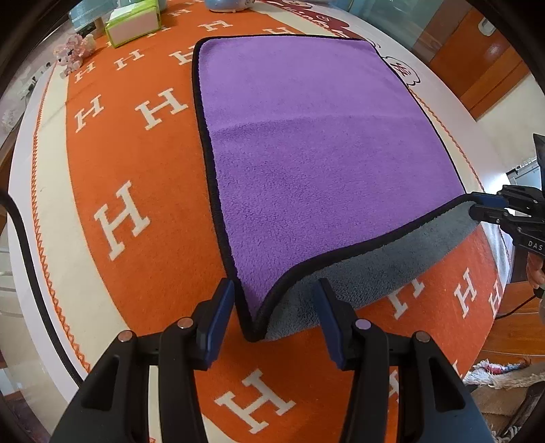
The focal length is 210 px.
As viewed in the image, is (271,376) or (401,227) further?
(401,227)

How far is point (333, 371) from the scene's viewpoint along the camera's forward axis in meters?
0.127

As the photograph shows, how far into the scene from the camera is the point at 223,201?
0.141 m

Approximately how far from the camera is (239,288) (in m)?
0.131

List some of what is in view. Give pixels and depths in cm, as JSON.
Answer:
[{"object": "grey underside", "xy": [368, 272], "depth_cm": 13.4}, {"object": "purple towel", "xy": [324, 136], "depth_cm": 16.4}, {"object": "orange tablecloth", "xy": [143, 238], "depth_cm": 13.2}]

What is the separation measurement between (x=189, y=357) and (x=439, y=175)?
0.904 ft

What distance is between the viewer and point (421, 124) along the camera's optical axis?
194 mm

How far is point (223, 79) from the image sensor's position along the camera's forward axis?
16.7 cm

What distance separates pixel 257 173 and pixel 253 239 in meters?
0.049

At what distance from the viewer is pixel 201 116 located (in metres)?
0.156

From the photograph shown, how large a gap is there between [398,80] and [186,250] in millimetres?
358

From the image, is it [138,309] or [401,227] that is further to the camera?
[401,227]

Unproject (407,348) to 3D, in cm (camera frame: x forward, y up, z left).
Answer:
(6.4, -5.0, -5.8)

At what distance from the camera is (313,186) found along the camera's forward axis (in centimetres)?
15.2

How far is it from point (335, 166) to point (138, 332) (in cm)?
19.9

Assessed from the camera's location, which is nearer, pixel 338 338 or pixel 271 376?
pixel 338 338

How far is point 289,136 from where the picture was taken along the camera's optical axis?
159mm

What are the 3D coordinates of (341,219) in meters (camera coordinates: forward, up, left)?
(0.149, 0.008, -0.052)
